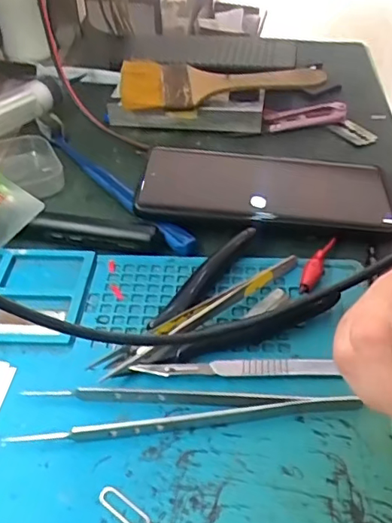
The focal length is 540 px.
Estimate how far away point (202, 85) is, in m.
0.427
